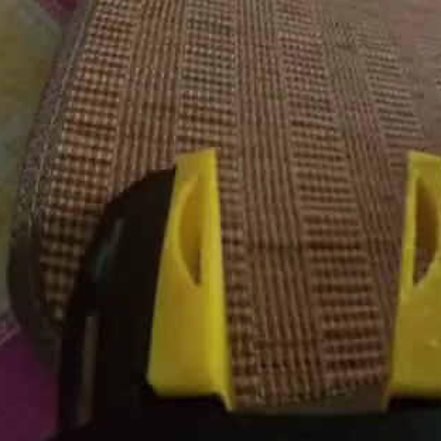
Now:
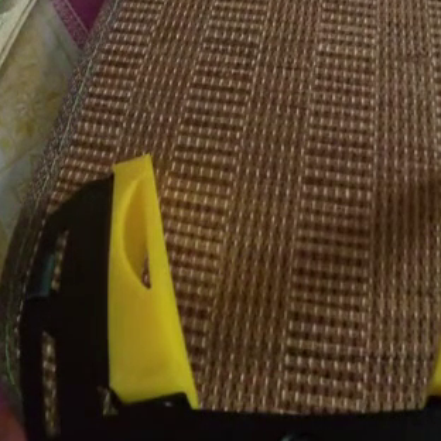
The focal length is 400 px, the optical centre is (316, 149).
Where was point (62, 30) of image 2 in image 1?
[38, 8]
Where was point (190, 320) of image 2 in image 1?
[225, 230]
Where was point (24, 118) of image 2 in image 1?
[9, 82]
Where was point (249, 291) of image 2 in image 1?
[267, 203]
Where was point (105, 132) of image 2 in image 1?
[116, 87]
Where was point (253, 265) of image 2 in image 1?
[266, 183]
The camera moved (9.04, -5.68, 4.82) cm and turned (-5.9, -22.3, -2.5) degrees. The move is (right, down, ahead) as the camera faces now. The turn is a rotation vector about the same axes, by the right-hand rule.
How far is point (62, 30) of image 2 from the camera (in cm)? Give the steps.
Match in image 1: (38, 8)
Lens distortion: too large to triangulate
Estimated depth: about 25.8 cm
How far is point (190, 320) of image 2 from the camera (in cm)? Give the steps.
Match in image 1: (225, 230)
Lens distortion: too large to triangulate
Estimated depth: about 16.7 cm
